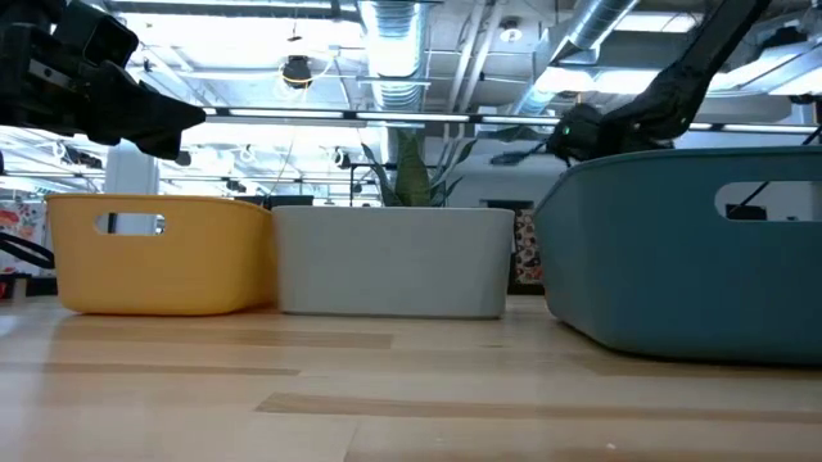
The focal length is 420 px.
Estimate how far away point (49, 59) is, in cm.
32.2
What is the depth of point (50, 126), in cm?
36.9
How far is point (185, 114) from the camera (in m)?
0.372
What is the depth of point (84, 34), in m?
0.358
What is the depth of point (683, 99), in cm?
47.3
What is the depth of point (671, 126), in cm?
49.7
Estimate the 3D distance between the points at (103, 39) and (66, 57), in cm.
3.7
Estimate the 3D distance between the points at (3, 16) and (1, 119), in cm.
8.9
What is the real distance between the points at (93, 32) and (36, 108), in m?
0.108
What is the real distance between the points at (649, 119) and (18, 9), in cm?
64.3
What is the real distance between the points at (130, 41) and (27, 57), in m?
0.131
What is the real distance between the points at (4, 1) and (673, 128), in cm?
68.9
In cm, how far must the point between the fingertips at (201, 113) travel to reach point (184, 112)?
1.3
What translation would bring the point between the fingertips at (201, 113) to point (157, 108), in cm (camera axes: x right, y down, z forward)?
-3.2, -0.1, -1.3
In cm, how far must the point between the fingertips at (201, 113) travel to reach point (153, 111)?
3.7
